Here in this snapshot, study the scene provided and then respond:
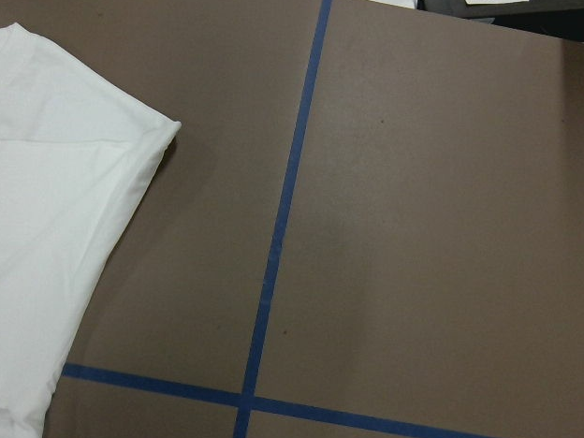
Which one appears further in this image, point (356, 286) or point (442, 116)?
point (442, 116)

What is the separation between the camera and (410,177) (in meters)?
0.40

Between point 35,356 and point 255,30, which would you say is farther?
point 255,30

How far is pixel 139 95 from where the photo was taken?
40.4 centimetres

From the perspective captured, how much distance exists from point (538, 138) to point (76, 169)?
17.03 inches

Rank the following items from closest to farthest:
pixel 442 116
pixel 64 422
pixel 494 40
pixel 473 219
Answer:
1. pixel 64 422
2. pixel 473 219
3. pixel 442 116
4. pixel 494 40

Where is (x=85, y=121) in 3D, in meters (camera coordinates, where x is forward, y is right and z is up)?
(0.393, -0.187, 0.089)

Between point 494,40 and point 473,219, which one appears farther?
point 494,40

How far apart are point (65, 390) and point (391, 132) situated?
353 millimetres

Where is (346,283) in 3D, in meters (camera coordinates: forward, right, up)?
(0.369, 0.047, -0.055)

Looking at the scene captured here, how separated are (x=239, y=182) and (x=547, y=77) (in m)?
0.33

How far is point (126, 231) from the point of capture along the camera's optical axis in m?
0.37

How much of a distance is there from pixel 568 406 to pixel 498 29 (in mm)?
367

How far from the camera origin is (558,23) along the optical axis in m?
0.52

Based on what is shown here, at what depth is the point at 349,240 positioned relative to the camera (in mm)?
380

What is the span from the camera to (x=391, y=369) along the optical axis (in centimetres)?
35.3

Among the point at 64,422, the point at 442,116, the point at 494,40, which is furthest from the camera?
the point at 494,40

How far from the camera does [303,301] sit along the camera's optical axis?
1.189ft

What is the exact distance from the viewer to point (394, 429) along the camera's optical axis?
1.117 ft

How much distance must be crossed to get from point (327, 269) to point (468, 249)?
0.13m

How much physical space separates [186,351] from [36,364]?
11.2 centimetres

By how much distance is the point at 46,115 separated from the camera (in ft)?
1.29

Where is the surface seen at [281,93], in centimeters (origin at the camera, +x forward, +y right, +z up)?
(41.4, -1.0, 12.1)
